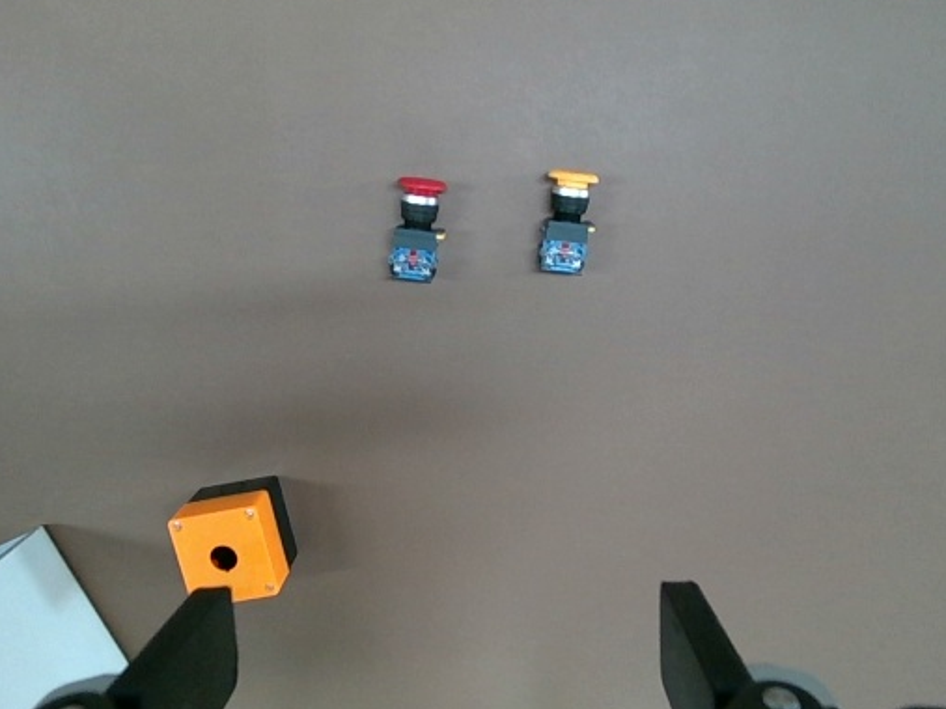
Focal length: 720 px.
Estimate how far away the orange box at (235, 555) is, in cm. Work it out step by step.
True span ≈ 9.4 cm
Edge pixels: (221, 486), (244, 600)
Apparent span = √((244 − 221)² + (600 − 486)²) = 116 px
Depth = focal length × true span / apparent span = 720 × 9.4 / 116 = 58.3 cm
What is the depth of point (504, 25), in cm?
54.5
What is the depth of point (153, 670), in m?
0.116
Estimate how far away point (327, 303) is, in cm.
58.8
